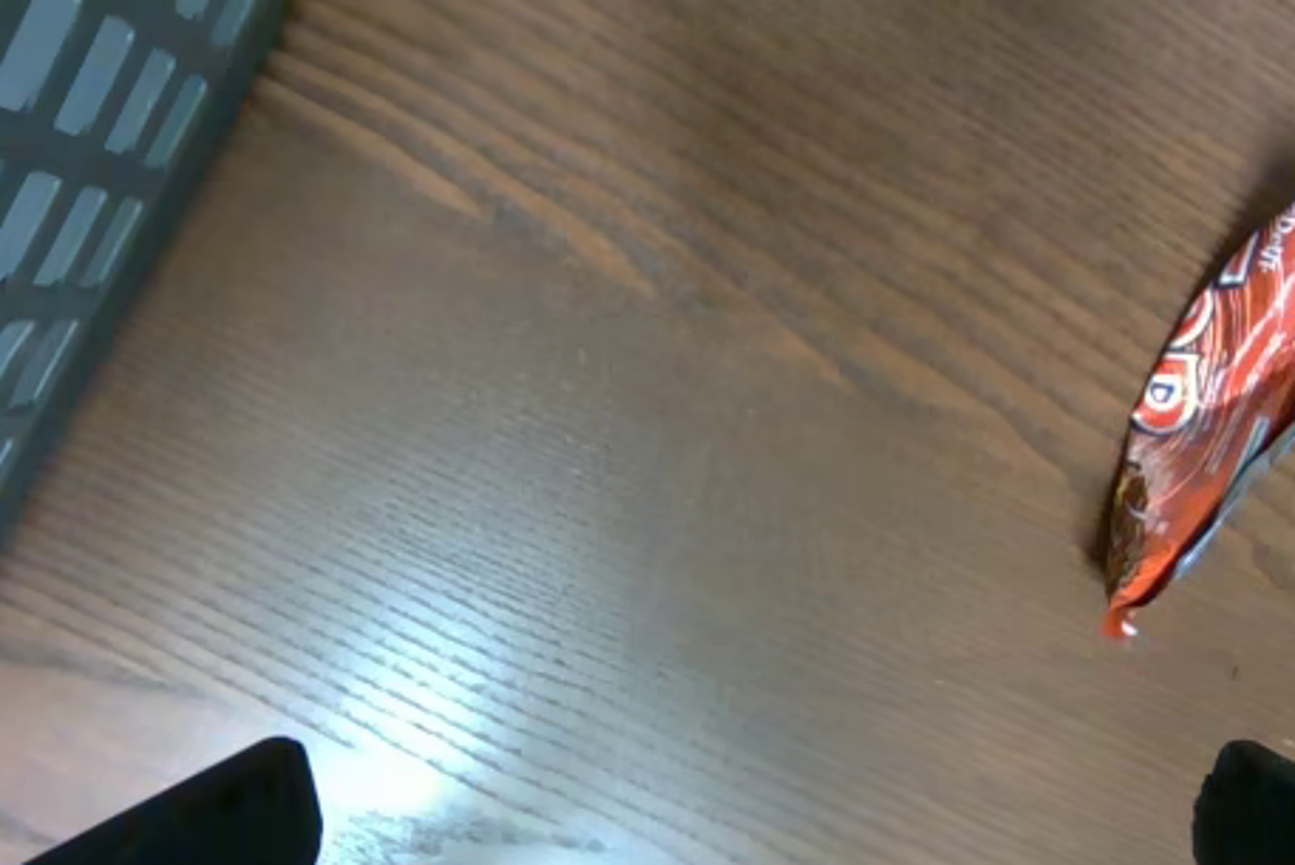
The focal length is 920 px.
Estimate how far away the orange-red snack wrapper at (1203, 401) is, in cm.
31.3
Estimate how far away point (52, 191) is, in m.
0.228
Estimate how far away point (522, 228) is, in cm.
30.4
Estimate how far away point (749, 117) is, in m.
0.310
